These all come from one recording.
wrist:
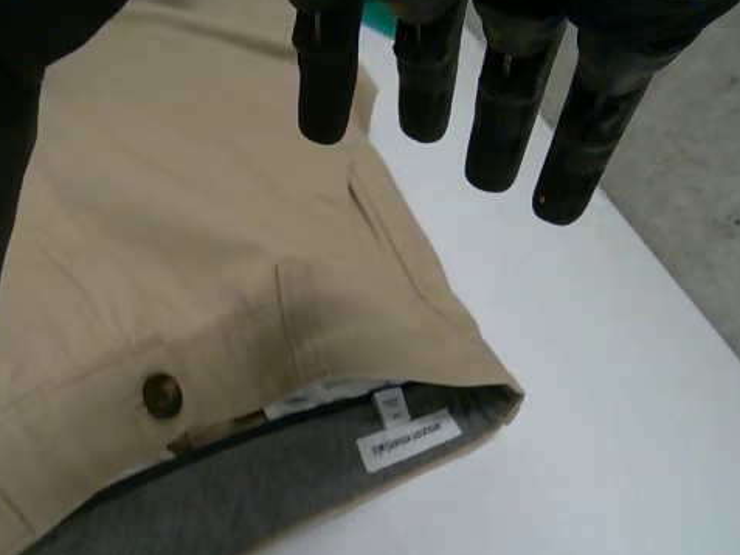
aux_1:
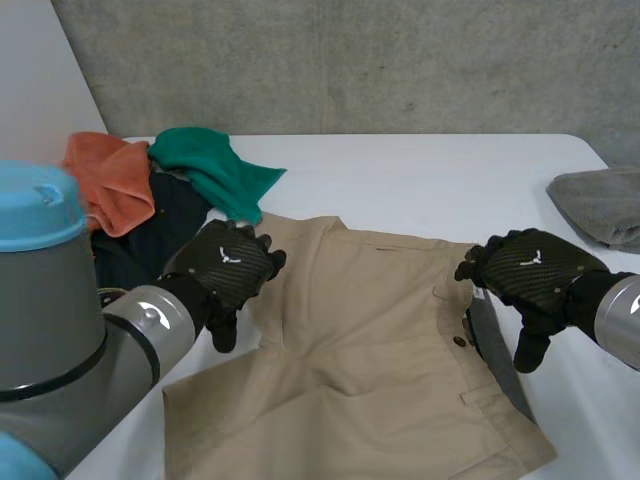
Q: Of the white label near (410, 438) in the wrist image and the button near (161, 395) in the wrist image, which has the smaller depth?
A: the button
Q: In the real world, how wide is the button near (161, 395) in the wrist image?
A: about 1.6cm
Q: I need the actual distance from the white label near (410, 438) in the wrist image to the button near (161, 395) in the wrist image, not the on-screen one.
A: about 13.6cm
